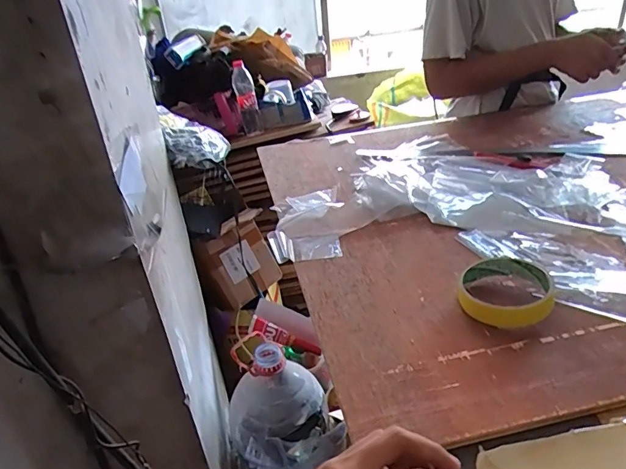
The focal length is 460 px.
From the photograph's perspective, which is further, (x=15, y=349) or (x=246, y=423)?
(x=246, y=423)

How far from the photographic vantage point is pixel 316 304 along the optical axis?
47.3 centimetres

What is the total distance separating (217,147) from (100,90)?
0.509 m

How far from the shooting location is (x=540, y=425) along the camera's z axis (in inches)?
12.92

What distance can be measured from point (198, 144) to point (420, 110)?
5.190 feet

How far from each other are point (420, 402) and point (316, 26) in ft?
7.063

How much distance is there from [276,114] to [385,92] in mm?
1000

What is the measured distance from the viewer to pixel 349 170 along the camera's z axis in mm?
806

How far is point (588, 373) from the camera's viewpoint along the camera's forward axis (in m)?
0.362

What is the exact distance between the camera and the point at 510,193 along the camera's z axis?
63.3 centimetres

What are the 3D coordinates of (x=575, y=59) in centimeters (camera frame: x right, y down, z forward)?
(52.4, -34.9, 92.0)

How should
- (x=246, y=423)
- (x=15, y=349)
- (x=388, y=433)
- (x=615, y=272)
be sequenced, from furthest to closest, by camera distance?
(x=246, y=423), (x=15, y=349), (x=615, y=272), (x=388, y=433)

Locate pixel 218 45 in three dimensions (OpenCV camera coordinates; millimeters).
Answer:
(-305, -613, 1491)

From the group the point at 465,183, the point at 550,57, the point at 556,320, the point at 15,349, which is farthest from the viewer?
the point at 550,57

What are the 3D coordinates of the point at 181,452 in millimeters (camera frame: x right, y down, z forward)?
(-252, 419, 882)

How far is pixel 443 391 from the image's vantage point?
1.174ft

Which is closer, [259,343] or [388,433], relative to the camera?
[388,433]

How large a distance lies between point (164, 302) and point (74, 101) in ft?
1.185

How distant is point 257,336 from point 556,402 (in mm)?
840

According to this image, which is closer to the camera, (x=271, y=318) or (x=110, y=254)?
(x=110, y=254)

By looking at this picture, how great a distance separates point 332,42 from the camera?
2.376 metres

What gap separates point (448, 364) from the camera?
15.13 inches

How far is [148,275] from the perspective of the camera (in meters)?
0.731
